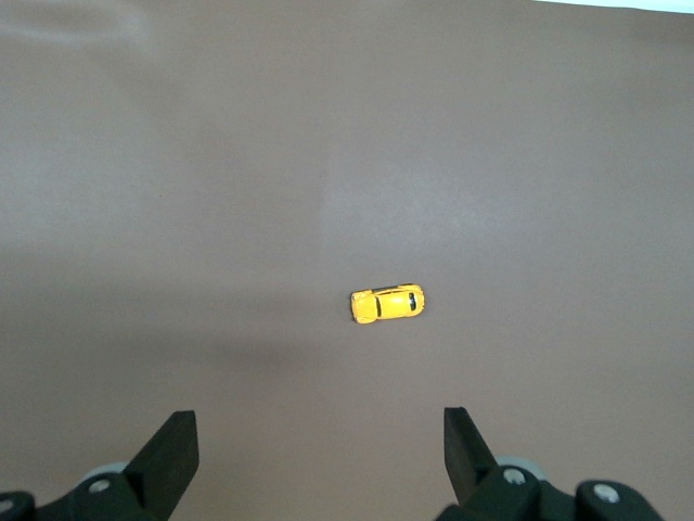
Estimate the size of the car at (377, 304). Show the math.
Actual span ≈ 10.5 cm
Endpoints: (352, 308), (424, 298)
Span in the image = √((424 − 352)² + (308 − 298)²) = 73 px
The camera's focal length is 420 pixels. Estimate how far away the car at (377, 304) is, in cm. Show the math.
Depth = focal length × actual span / span in the image = 420 × 10.5 / 73 = 60.4 cm
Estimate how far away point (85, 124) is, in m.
0.633
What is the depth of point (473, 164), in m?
0.629
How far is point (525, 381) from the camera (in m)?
0.637
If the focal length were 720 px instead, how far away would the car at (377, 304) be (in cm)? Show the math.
Depth = focal length × actual span / span in the image = 720 × 10.5 / 73 = 103.6 cm
